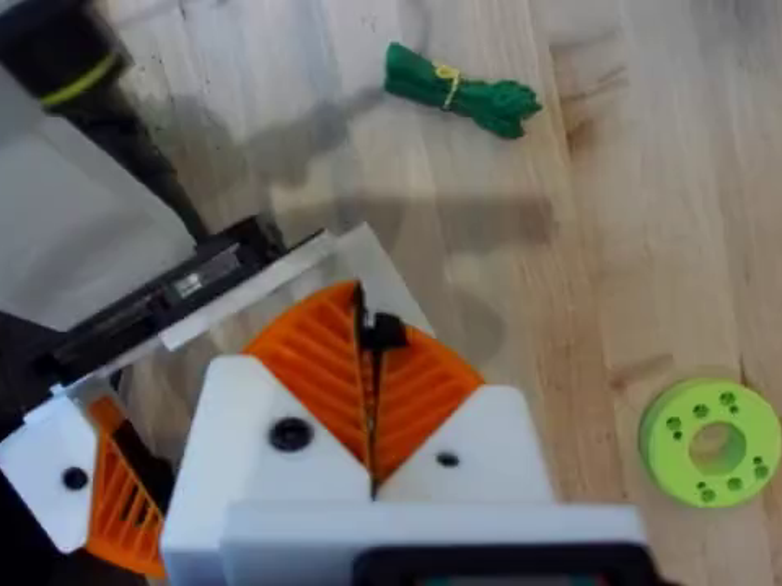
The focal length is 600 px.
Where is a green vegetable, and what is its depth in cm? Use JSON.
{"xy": [460, 91], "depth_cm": 36.8}
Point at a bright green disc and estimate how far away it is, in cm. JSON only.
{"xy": [712, 443], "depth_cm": 41.2}
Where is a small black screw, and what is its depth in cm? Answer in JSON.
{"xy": [383, 334], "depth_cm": 18.3}
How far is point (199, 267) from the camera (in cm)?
21.3
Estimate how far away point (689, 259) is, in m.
0.40
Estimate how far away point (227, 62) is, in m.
0.39
